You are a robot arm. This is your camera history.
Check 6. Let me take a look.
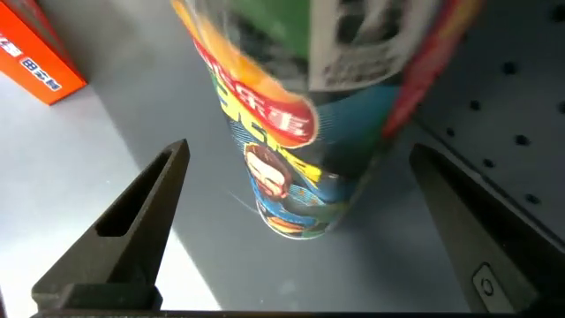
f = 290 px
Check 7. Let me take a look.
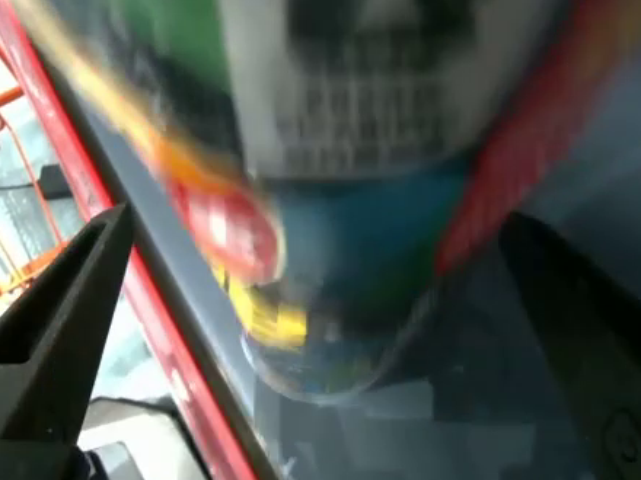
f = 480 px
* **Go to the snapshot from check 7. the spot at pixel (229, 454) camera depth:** 199 millimeters
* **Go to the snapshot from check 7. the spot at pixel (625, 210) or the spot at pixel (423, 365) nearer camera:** the spot at pixel (423, 365)
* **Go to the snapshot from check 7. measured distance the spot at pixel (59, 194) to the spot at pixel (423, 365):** 1249 millimeters
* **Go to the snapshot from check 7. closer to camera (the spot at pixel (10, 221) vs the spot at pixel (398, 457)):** the spot at pixel (398, 457)
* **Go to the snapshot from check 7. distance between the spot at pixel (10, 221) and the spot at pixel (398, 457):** 1374 millimeters
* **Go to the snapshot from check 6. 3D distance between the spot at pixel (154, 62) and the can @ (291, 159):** 282 millimeters
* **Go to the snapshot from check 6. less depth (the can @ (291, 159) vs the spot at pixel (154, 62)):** the can @ (291, 159)
